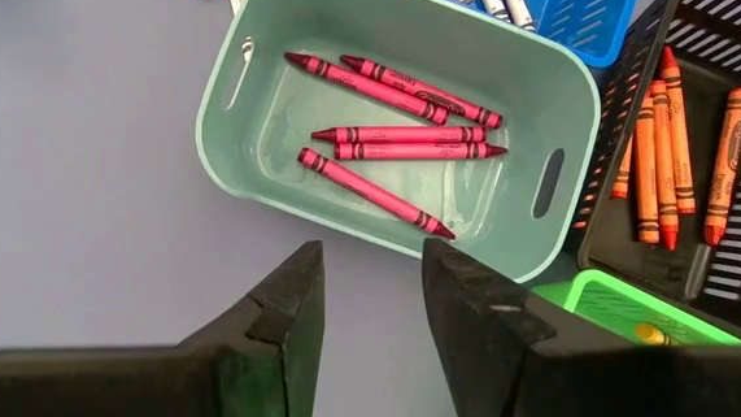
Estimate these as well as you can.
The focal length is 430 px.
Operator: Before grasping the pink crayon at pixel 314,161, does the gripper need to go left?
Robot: yep
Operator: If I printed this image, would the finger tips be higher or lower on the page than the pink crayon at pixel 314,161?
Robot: lower
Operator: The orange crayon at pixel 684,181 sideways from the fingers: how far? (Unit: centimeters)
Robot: 17.6 centimeters right
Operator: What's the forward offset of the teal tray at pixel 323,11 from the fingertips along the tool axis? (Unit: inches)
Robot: 4.8 inches
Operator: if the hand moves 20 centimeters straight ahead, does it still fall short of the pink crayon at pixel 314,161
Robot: nope
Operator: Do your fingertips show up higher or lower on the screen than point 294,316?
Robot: higher
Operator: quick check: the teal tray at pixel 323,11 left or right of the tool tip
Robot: left
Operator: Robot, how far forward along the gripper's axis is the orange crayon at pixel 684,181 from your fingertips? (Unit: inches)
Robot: 4.6 inches
